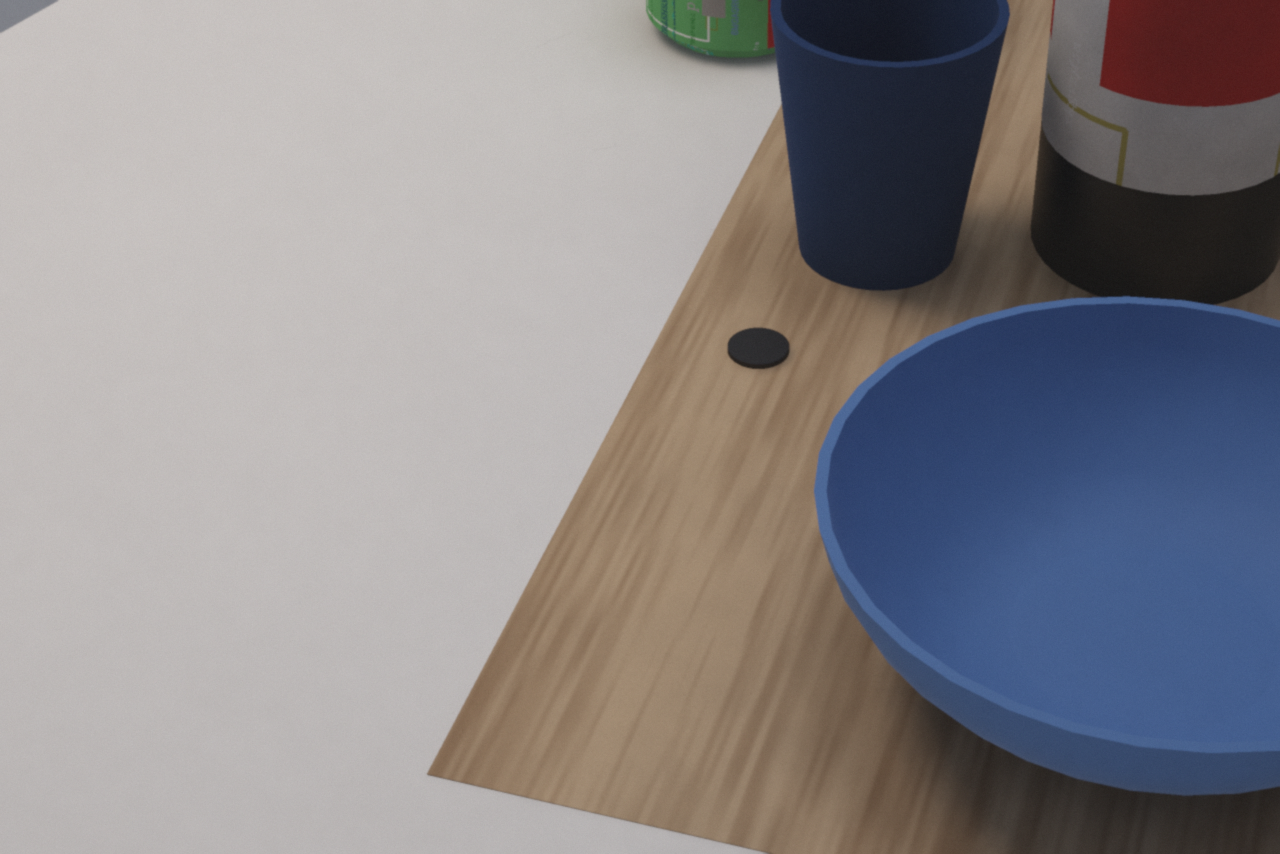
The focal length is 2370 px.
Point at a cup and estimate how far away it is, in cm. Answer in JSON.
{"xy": [884, 129], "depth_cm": 66.9}
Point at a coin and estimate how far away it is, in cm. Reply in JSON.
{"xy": [758, 348], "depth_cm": 68.7}
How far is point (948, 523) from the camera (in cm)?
60.9
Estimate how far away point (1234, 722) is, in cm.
56.3
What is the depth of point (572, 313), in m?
0.707
